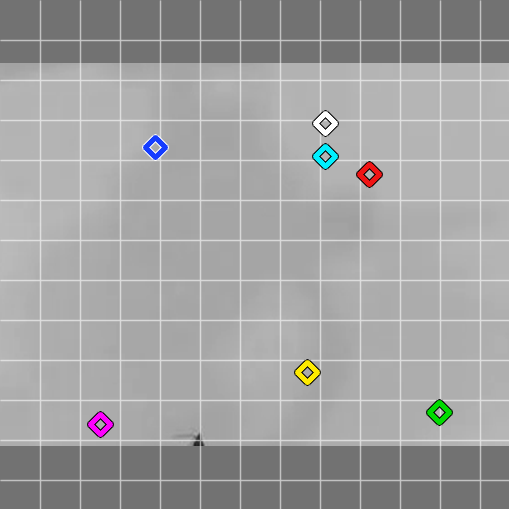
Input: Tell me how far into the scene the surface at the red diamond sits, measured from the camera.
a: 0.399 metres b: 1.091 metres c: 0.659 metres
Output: a
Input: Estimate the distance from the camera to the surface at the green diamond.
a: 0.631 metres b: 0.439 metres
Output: b
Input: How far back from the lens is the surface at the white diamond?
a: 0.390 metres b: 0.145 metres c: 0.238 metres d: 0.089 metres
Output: a
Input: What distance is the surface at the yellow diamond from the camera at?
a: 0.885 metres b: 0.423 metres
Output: b
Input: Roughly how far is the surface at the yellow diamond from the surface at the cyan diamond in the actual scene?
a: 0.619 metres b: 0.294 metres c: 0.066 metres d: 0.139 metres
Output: d
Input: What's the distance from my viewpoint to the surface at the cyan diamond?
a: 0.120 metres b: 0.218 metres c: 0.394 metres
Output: c
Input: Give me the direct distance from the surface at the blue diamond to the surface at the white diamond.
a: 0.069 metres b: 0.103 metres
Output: b
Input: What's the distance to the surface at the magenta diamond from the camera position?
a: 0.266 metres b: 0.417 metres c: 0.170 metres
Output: b
